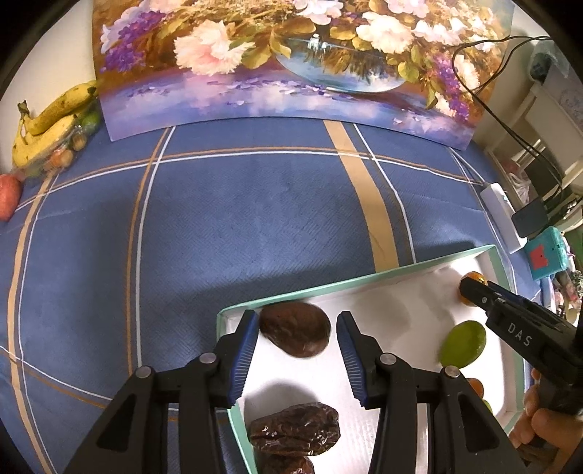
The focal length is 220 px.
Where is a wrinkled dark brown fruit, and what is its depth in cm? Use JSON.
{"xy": [296, 326], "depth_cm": 11.2}
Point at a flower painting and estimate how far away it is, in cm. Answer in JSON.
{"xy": [337, 79], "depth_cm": 20.2}
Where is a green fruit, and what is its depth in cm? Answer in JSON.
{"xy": [464, 343], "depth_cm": 13.2}
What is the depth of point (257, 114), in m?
0.23
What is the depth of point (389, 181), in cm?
21.4
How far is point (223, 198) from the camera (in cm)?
17.8
